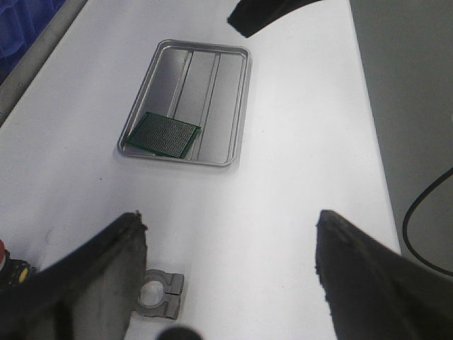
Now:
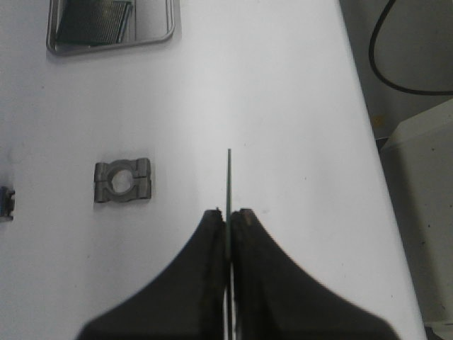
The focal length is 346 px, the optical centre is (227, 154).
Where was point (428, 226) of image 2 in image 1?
out of view
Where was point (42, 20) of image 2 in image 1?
[119, 122]
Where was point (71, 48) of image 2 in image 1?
[137, 152]
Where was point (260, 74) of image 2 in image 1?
[306, 219]
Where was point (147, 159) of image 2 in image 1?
[183, 276]
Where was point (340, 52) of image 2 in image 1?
[383, 219]
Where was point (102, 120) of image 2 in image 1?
[148, 224]
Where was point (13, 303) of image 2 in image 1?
out of view
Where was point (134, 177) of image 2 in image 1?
[166, 292]
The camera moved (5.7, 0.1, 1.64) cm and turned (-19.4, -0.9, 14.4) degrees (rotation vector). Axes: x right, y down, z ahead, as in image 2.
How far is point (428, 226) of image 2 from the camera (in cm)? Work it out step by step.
Match in image 1: out of view, so can't triangulate
Estimated depth ≈ 68.2 cm
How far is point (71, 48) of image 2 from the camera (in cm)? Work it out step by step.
Match in image 1: (137, 152)
Lens distortion: small
Without the rotation = (137, 152) rotated by (19.4, 0.9, -14.4) degrees = (126, 55)
Parallax in x = 126 - 71 = 55 px
Pixels from centre = 126 - 227 = -101 px
Depth = (focal length * move right - pixels from centre * move ahead) / parallax = (346 * 5.7 - (-101) * 1.64) / 55 = (1972.2 - (-165.64)) / 55 = 2137.84 / 55 = 38.9 cm
